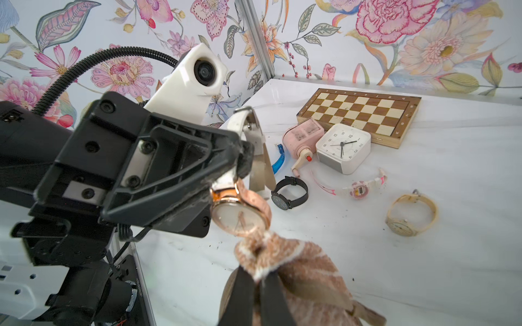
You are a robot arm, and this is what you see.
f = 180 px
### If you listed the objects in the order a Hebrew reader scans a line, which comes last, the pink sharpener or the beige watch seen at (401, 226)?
The pink sharpener

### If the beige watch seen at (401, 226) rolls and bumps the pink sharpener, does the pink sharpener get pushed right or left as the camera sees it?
Left

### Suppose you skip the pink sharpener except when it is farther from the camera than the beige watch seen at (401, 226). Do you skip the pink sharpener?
No

